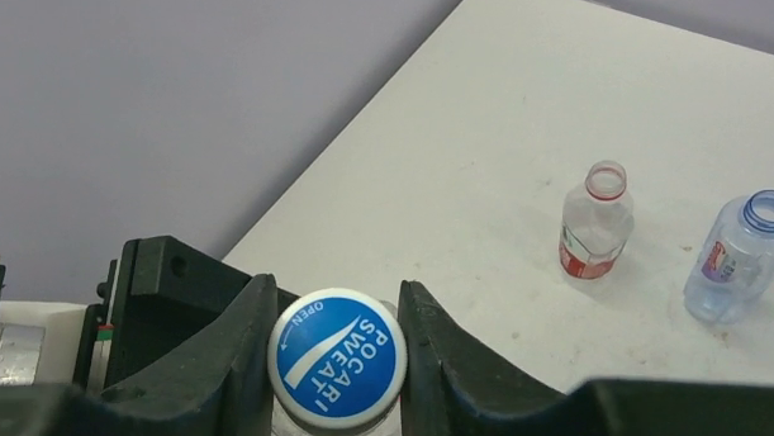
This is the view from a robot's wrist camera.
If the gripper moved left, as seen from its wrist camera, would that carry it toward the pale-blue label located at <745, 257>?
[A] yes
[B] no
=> B
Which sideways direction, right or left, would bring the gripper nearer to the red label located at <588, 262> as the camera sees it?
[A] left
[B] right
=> B
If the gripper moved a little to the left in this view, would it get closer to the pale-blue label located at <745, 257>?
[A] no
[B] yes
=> A
